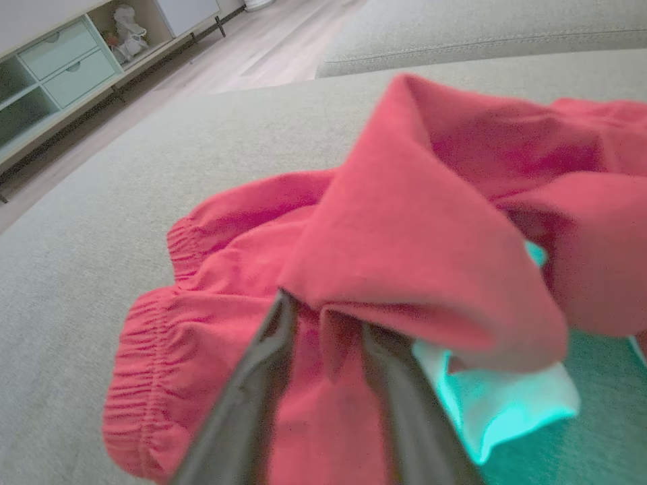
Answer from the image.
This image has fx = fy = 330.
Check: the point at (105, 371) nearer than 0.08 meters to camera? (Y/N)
N
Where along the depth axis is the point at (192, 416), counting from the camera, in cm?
approx. 11.1 centimeters
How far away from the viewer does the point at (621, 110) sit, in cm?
approx. 11.0 centimeters
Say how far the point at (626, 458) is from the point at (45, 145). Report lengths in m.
approx. 2.714 meters
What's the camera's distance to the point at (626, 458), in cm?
approx. 9.4 centimeters
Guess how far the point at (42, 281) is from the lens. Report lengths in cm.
approx. 27.9 centimeters
